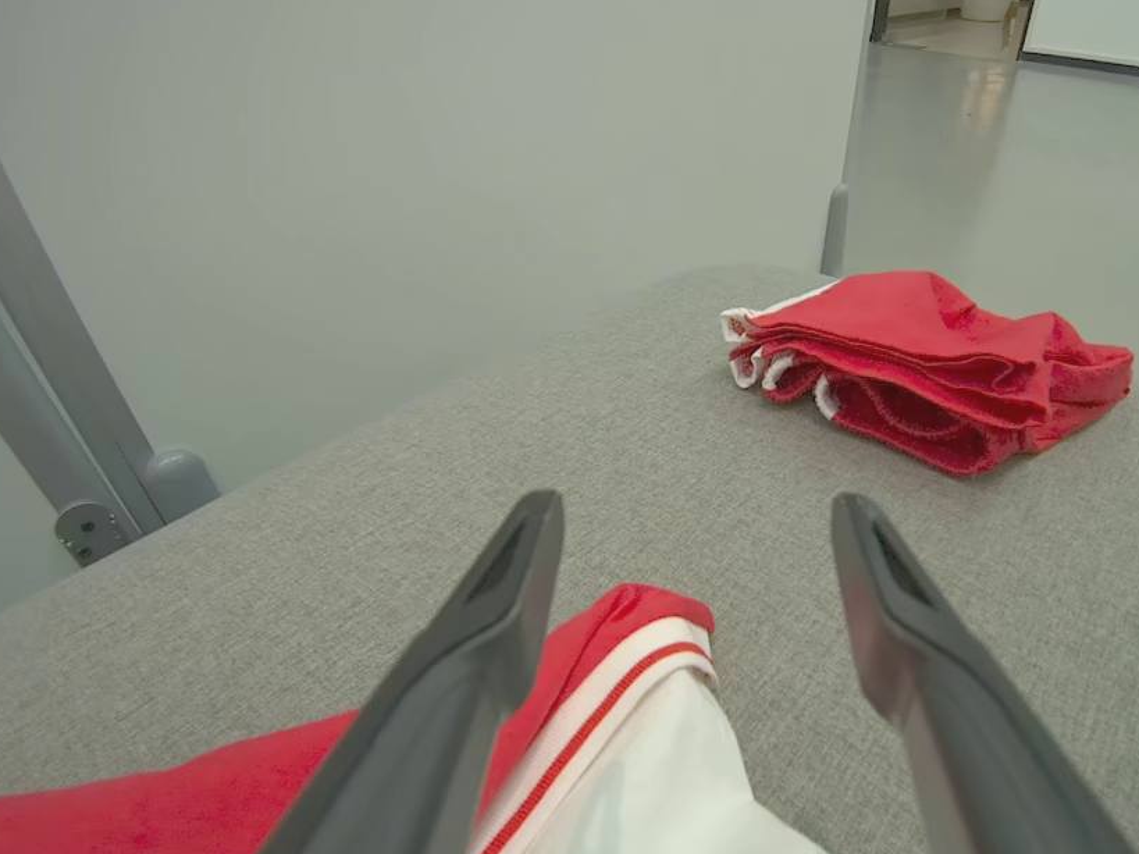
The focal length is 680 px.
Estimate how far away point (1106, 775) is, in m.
0.187
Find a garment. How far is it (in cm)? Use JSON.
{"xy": [951, 381], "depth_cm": 27.3}
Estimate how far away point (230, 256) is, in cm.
49.8
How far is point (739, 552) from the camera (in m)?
0.251
